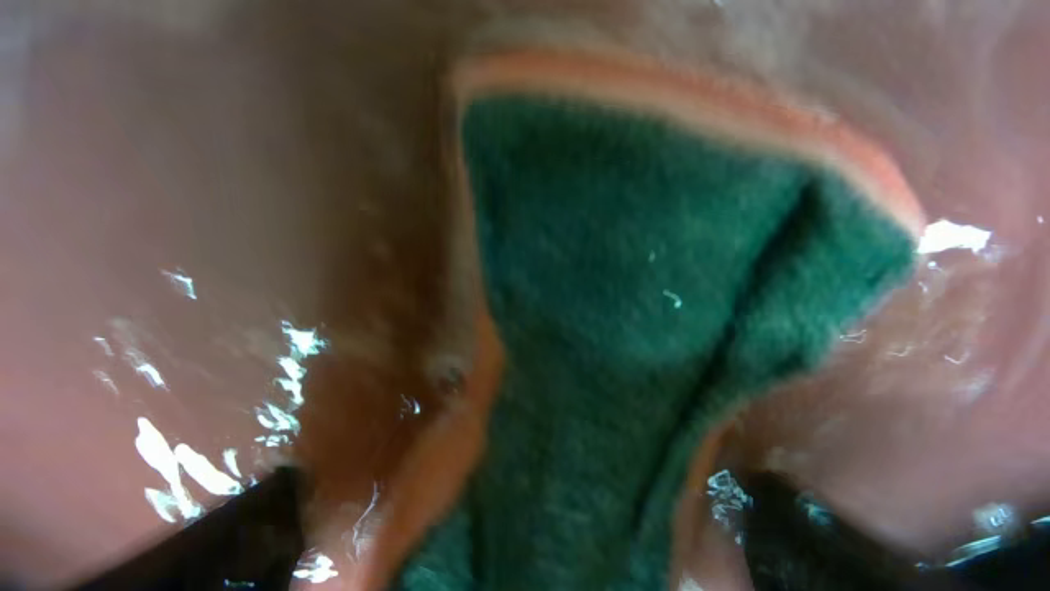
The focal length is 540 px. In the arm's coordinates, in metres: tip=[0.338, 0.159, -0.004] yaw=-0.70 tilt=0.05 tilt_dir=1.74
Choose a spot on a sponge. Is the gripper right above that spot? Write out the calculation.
Sponge: at (698, 220)
Going straight down, the gripper lands at: (521, 485)
Offset right in the picture ≈ 0.021 m
Offset up in the picture ≈ 0.052 m
Picture right, in the arm's axes = (cos(yaw), sin(yaw)) = (cos(-0.70), sin(-0.70)) = (0.765, -0.644)
Picture up, in the arm's axes = (-sin(yaw), cos(yaw)) = (0.644, 0.765)
Move = offset right × picture right + offset up × picture up = 0.021 × (0.765, -0.644) + 0.052 × (0.644, 0.765) = (0.050, 0.026) m
New position = tip + move = (0.338, 0.159) + (0.050, 0.026) = (0.388, 0.185) m
Distance to move = √(0.050² + 0.026²) = 0.056 m
Lined up (within 0.02 m)? 0.056 ≥ 0.02, so no
